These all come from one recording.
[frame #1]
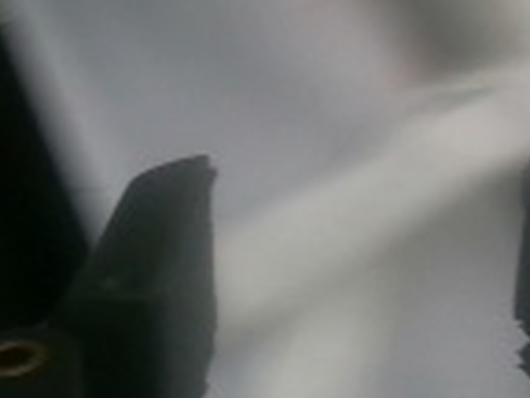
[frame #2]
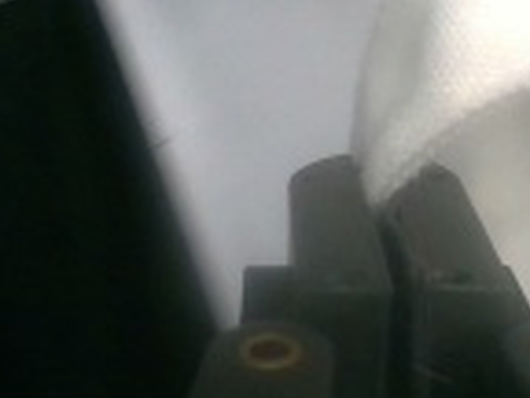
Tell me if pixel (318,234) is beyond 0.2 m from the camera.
No
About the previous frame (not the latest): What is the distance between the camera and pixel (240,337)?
Pixel (240,337) sits 0.208 m from the camera.
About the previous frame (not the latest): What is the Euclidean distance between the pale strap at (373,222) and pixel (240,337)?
In the real scene, the pale strap at (373,222) and pixel (240,337) are separated by 0.048 m, point to point.
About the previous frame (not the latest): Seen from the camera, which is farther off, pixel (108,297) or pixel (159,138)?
Of pixel (108,297) and pixel (159,138), the more distant from the viewpoint is pixel (159,138).
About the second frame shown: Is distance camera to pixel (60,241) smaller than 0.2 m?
No
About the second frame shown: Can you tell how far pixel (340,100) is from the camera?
Pixel (340,100) sits 0.190 m from the camera.
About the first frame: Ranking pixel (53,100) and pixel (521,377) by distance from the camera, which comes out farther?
Of pixel (53,100) and pixel (521,377), the one sitting further away is pixel (53,100).
